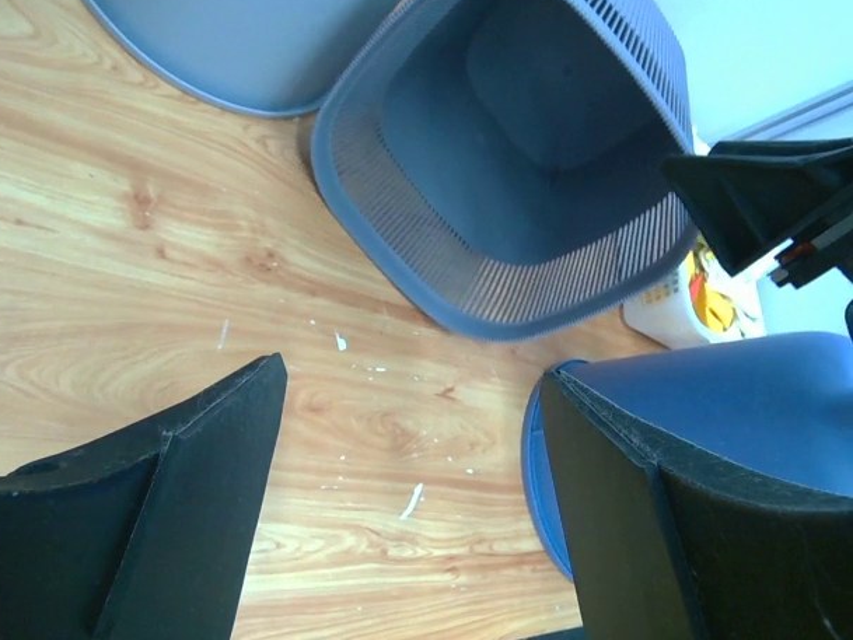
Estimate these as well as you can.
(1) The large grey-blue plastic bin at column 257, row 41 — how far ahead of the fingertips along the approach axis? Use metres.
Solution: 0.286 m
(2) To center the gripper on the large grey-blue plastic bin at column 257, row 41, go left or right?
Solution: left
